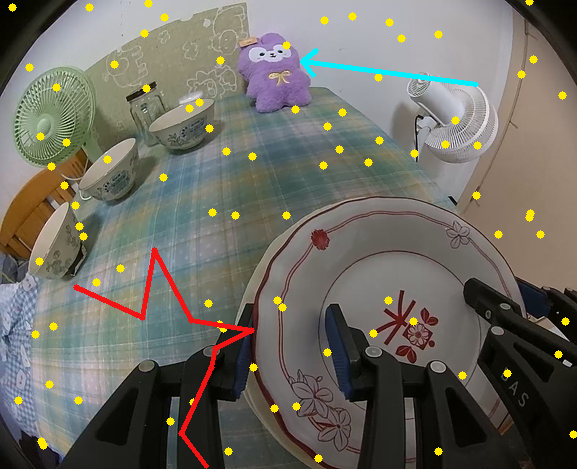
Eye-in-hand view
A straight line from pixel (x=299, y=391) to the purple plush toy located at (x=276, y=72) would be 49 cm long.
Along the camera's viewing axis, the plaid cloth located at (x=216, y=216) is 24 cm out.
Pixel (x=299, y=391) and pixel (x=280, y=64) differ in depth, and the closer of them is pixel (x=299, y=391).
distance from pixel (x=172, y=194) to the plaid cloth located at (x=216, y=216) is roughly 10 cm
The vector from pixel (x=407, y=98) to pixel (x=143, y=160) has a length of 79 cm.
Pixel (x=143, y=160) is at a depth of 35 cm.
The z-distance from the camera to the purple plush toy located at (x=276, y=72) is 34 cm.
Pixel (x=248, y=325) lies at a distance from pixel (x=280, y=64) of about 47 cm.
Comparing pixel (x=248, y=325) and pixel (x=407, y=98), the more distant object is pixel (x=407, y=98).
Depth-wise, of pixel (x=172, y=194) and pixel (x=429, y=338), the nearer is pixel (x=429, y=338).
